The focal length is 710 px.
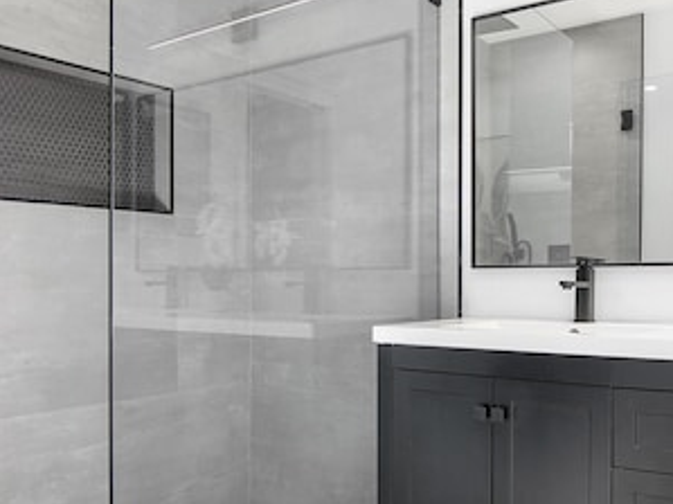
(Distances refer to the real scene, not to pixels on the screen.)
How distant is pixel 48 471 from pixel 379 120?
1.46 m

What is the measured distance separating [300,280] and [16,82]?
1.02 meters

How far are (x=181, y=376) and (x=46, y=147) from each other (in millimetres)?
1000

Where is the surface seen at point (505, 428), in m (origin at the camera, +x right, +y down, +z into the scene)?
(0.42, 0.44, 1.73)

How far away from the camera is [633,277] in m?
2.04

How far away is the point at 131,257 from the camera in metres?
1.54

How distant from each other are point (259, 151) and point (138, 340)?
22.4 inches

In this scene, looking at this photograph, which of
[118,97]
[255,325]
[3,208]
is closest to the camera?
[118,97]

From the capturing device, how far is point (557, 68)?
2219 mm

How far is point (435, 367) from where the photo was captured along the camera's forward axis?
1.88 metres

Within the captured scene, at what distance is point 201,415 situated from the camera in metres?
1.73

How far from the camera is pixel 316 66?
81.2 inches

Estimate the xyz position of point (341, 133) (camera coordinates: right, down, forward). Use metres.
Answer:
(0.02, -0.35, 2.13)

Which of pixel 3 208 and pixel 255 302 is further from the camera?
pixel 3 208

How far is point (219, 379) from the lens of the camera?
176 centimetres

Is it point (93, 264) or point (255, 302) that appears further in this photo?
point (93, 264)

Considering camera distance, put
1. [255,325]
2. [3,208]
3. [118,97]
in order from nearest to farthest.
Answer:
1. [118,97]
2. [255,325]
3. [3,208]

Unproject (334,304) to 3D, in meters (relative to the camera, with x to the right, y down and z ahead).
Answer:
(0.00, 0.16, 2.10)

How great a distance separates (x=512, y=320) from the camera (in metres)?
2.29

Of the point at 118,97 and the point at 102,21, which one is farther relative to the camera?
the point at 102,21

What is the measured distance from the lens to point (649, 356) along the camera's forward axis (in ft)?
4.96

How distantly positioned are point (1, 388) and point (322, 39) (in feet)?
4.44

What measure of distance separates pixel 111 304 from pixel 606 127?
1478 mm
